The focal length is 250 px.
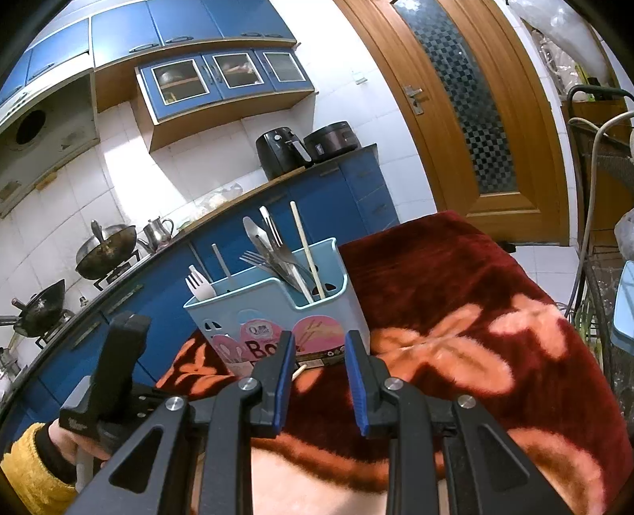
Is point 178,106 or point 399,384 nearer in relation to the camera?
point 399,384

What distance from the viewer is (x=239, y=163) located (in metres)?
1.380

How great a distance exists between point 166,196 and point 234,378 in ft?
3.830

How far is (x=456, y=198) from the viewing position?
1268 mm

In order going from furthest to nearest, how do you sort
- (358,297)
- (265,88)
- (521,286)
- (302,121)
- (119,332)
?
(302,121) → (265,88) → (358,297) → (521,286) → (119,332)

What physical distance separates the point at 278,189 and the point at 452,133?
3.259 feet

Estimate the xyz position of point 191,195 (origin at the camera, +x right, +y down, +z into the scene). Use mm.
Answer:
(-678, -348, 1186)

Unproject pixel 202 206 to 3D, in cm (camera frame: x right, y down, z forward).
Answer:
(-49.3, -22.9, 96.9)

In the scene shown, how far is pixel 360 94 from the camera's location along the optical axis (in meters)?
1.275

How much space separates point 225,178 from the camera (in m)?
1.323

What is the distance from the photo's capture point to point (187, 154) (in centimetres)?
116.4

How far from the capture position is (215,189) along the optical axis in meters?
1.277

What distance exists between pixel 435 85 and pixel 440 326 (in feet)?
4.441

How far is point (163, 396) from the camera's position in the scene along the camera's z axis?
18.0 centimetres

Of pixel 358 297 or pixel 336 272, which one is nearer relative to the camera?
pixel 336 272

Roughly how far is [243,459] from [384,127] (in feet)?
5.228

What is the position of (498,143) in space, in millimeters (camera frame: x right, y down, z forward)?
(950, -627, 930)

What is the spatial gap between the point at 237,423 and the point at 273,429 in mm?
12

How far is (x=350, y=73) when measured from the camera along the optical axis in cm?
121.9

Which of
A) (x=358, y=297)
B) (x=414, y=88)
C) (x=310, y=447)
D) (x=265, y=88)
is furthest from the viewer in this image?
(x=265, y=88)

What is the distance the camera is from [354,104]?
4.409 feet

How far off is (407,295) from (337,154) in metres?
1.269

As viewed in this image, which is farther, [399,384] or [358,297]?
[358,297]
